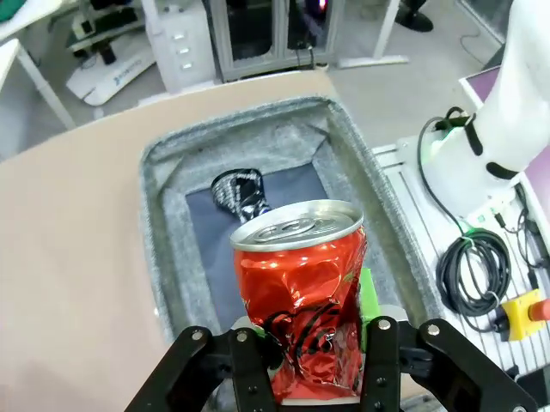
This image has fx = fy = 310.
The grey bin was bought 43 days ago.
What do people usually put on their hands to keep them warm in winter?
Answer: Gloves or mittens
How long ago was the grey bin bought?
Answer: 43 days ago
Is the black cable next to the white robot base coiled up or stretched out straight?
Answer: Mostly coiled up
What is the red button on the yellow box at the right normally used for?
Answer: Stopping a machine in an emergency
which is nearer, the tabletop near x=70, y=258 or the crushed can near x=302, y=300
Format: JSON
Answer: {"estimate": "crushed can"}
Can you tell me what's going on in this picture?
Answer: A black gripper holds a dented red can above a grey bin with a dark crumpled object in it, on a table beside a white robot base.
